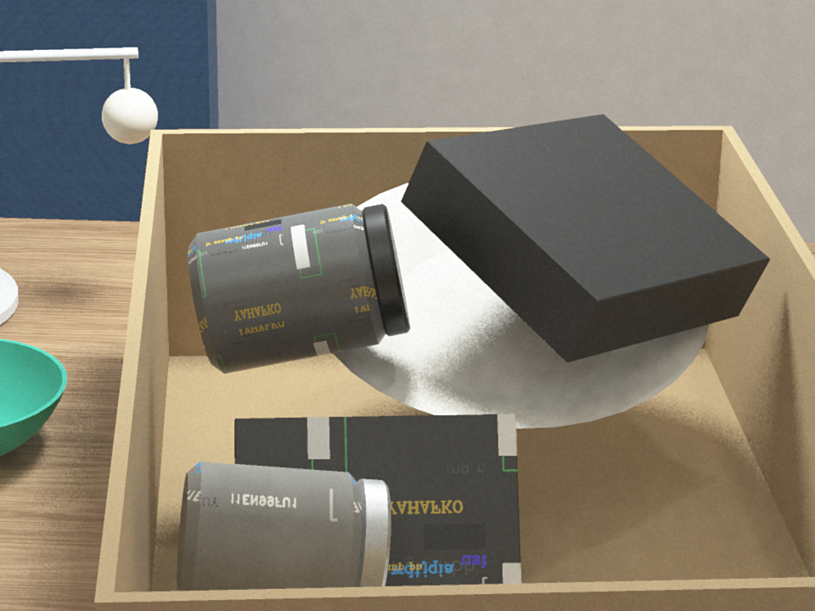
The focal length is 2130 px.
**how far away is point <753, 443> from the camera in this shot
(a) 6.9 ft (b) 4.6 ft**
b

**Depth of the box at <583, 233> from the viewer?
(a) 4.1 ft (b) 0.7 ft (c) 2.3 ft (d) 1.3 ft**
a

**The jar at <281, 529> and the box at <583, 233>: distance?
(a) 0.9 ft (b) 0.5 ft**
a

**Find which of the jar at <281, 529> and the ball at <129, 115> lies farther from the camera.
(a) the ball (b) the jar**
a

